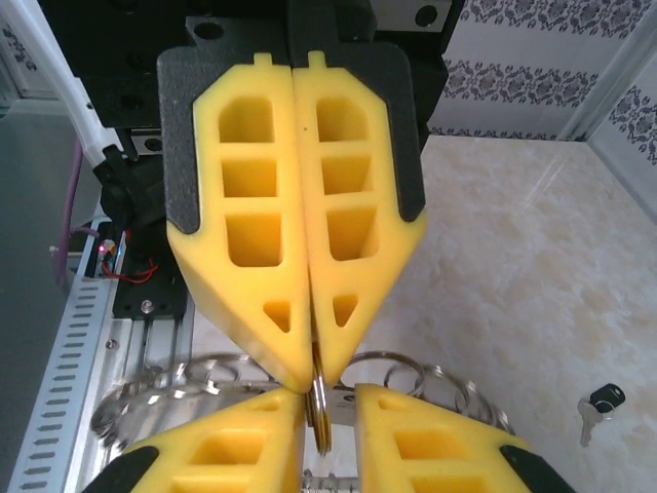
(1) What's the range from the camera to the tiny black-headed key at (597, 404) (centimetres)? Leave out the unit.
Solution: 42.6
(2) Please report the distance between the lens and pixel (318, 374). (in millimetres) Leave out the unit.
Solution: 78
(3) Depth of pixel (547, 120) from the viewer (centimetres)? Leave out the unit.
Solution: 81.3
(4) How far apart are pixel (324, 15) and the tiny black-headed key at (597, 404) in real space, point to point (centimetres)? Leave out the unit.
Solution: 49.5
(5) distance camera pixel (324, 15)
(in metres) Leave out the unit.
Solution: 0.087
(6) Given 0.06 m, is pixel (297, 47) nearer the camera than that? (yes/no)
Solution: No.
